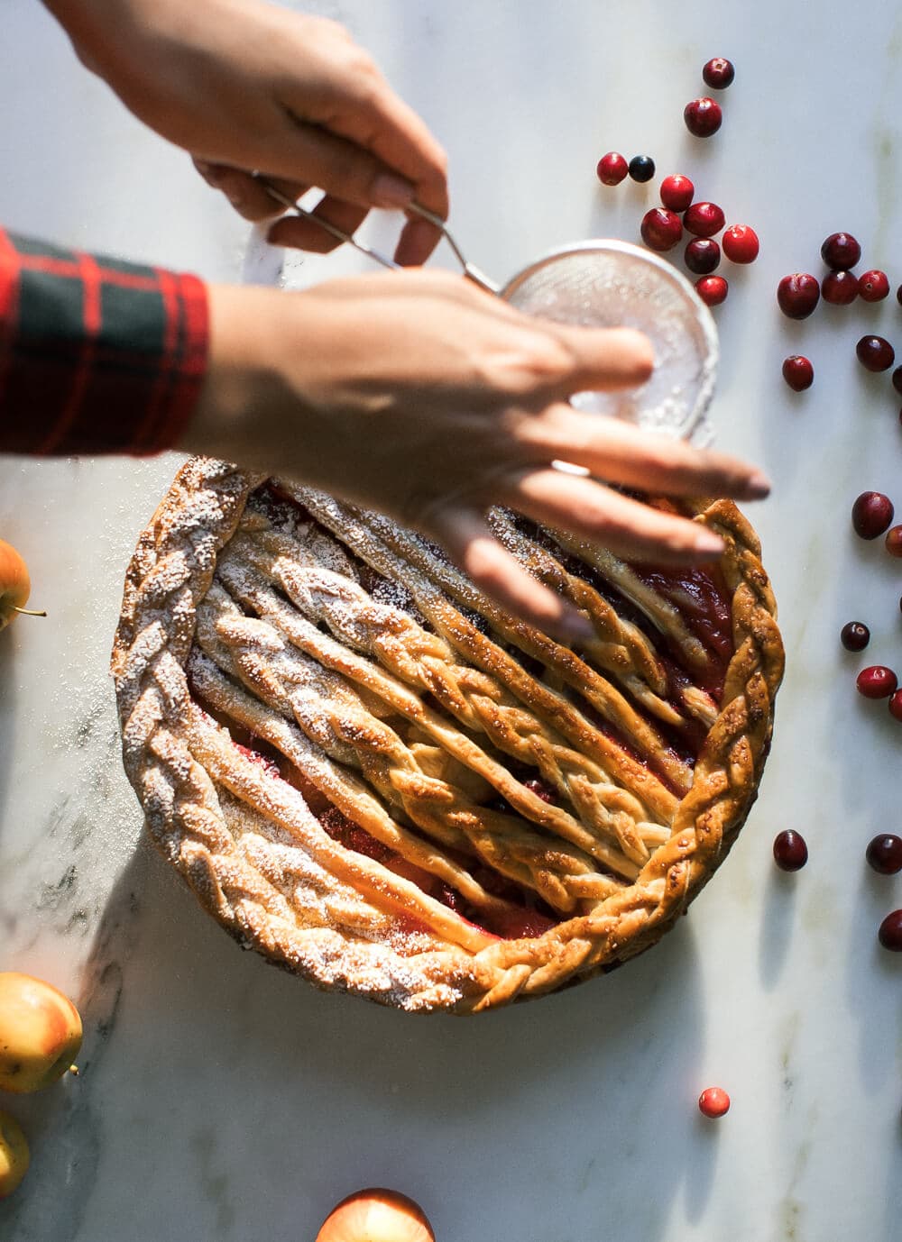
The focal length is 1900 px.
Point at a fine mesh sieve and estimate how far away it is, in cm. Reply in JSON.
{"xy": [606, 305], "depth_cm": 66.4}
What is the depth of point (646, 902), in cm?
70.9
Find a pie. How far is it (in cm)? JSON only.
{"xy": [437, 742], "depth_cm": 72.5}
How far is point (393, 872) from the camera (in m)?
0.732
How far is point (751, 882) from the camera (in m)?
0.792
